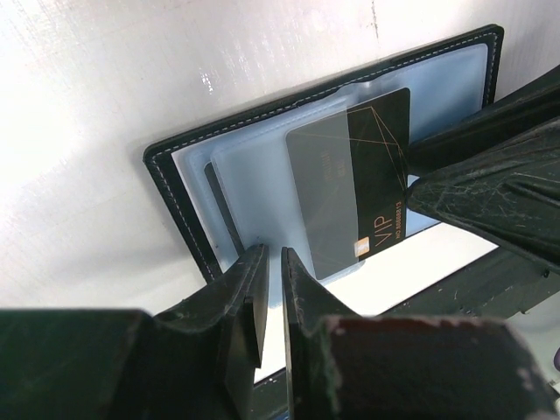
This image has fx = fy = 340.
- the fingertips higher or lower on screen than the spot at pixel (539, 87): lower
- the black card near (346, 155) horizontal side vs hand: right
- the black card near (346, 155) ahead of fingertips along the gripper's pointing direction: 24 mm
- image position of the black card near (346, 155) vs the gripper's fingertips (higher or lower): higher
